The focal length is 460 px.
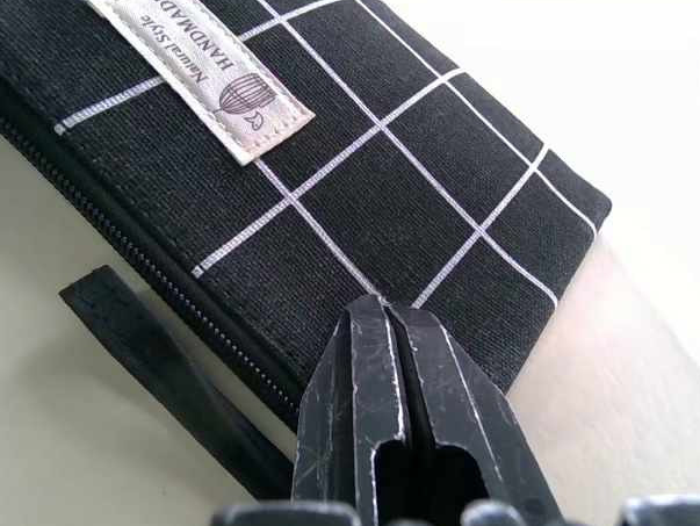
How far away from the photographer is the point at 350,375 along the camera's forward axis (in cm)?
6.8

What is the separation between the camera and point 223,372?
0.308 ft

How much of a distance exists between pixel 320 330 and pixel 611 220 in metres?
0.125

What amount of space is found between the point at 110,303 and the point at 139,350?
12 mm

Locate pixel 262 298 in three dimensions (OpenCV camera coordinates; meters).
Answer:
(-0.018, 0.007, 0.095)

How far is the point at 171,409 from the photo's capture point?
3.49 inches

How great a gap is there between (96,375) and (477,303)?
0.286 feet

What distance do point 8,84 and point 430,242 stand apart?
0.327 feet

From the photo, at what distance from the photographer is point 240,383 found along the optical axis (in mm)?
94

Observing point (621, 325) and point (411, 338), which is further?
point (621, 325)

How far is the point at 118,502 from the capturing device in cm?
8.5

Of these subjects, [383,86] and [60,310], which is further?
[383,86]

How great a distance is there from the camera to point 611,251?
0.156 meters

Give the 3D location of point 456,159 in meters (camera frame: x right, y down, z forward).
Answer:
(0.030, -0.029, 0.131)

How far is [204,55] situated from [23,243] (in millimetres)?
60

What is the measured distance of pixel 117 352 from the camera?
0.090 metres

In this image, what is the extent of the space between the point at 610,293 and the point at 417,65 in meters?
0.094

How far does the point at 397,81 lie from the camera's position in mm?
133

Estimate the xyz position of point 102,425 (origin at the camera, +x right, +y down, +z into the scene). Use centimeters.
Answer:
(-4.9, 3.2, 9.0)

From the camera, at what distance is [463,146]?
0.133m

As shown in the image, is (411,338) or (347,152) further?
(347,152)
